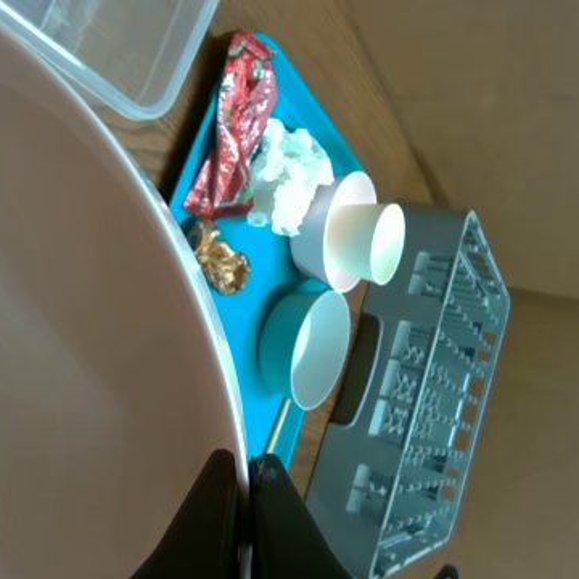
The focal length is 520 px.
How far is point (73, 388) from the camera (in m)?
0.123
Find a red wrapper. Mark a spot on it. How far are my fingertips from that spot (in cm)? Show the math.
Where the fingertips would meet: at (239, 475), depth ~ 9.5 cm
Red wrapper: at (248, 94), depth ~ 38.7 cm
Ahead = object depth - fingertip depth = 38.7 - 9.5 = 29.2 cm
Right of the fingertips ~ 0.4 cm
Down from the fingertips ~ -18.0 cm
Total distance = sqrt(ahead**2 + right**2 + down**2) = sqrt(29.2**2 + 0.4**2 + (-18.0)**2) = 34.3 cm
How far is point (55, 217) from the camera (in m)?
0.111
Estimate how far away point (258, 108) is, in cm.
39.6
